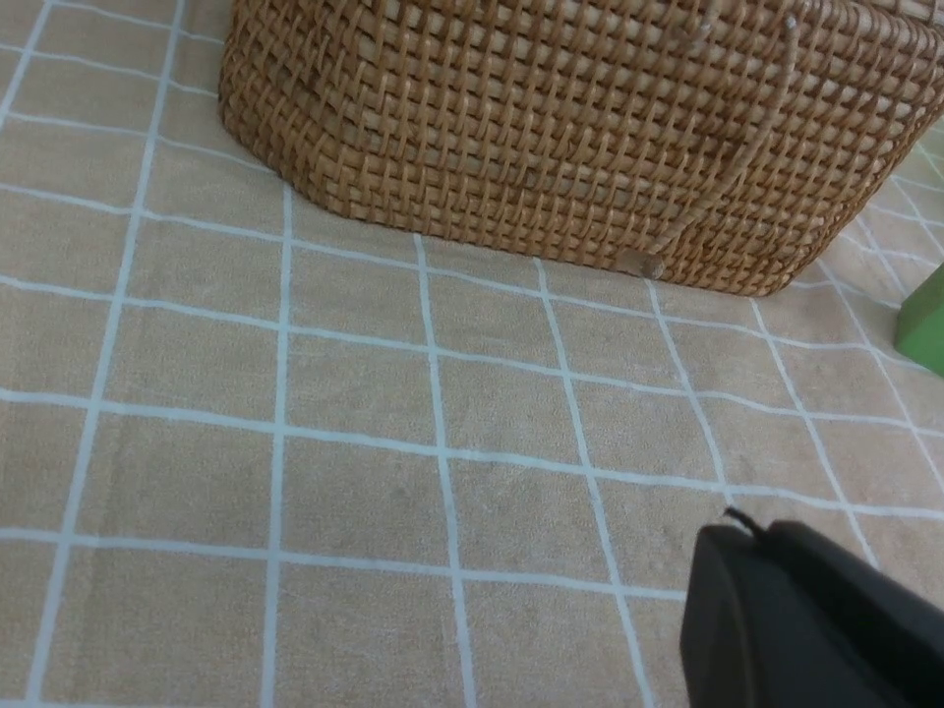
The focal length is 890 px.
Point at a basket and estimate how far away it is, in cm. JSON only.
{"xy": [558, 128], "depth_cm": 28.2}
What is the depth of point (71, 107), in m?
0.318
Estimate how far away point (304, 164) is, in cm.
30.8
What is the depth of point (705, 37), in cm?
26.3
